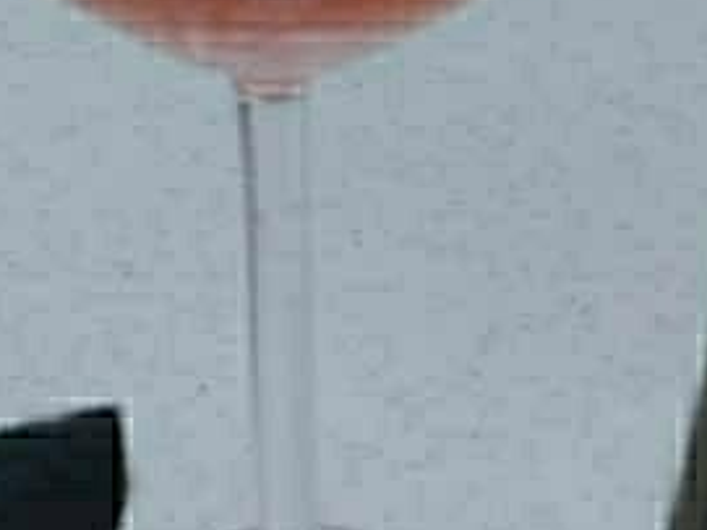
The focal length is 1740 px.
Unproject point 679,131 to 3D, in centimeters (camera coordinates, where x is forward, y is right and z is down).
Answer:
(45.6, 8.6, -3.5)

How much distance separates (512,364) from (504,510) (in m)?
0.05

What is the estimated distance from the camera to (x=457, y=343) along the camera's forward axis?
0.37 meters

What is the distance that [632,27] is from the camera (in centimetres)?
52.0

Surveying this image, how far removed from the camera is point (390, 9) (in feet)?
0.65

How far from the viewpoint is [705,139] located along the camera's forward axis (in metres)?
0.45

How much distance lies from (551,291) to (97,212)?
0.11 m

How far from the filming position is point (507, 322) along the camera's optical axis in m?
0.38

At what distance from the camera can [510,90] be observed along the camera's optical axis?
480mm

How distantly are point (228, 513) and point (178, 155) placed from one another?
15.1 centimetres

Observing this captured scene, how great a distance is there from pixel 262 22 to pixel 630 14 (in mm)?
346

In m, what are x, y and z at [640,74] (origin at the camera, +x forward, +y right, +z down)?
(0.489, 0.081, -0.054)

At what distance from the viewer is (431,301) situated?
38.3cm

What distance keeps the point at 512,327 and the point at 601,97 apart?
0.12 m

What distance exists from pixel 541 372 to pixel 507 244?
2.16 inches

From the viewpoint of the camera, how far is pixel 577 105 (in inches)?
18.54

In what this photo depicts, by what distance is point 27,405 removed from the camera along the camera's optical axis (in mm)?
351

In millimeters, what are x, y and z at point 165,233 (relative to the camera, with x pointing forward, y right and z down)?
(412, -44, -7)
